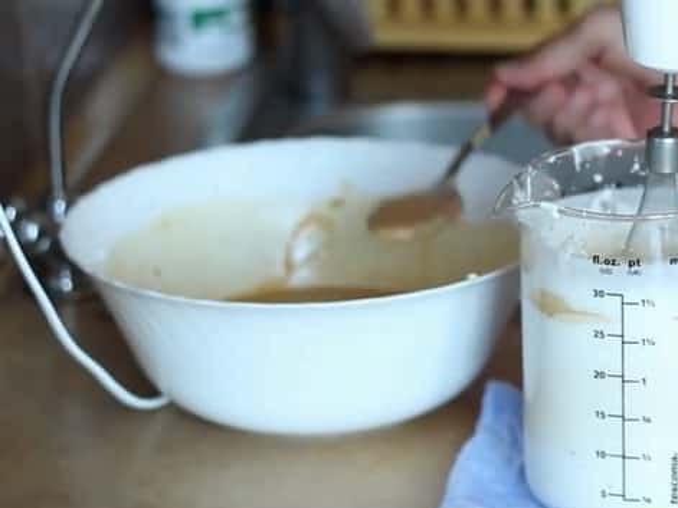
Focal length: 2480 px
(1) Report the depth value at the metal spoon.
Options: 0.79 meters | 1.42 meters
Solution: 1.42 meters
(2) What would the white mixing bowl measure tip to tip?
Options: 0.23 meters | 0.11 meters | 0.47 meters
Solution: 0.23 meters
(3) The glass measuring pitcher located at x=651, y=334 to the metal spoon located at x=445, y=190, how far?
Options: 0.29 meters | 0.15 meters | 0.58 meters
Solution: 0.29 meters
(4) Camera distance of the glass measuring pitcher?
Options: 1.15 meters | 2.48 meters
Solution: 1.15 meters
